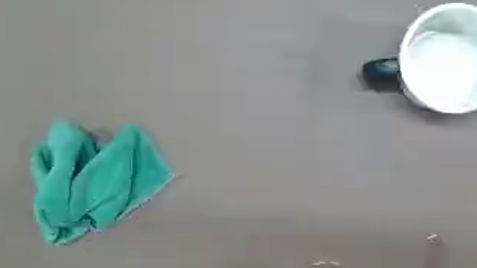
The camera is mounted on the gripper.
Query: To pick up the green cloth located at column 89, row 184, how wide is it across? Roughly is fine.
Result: 12cm
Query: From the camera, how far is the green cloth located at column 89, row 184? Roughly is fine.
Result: 57cm
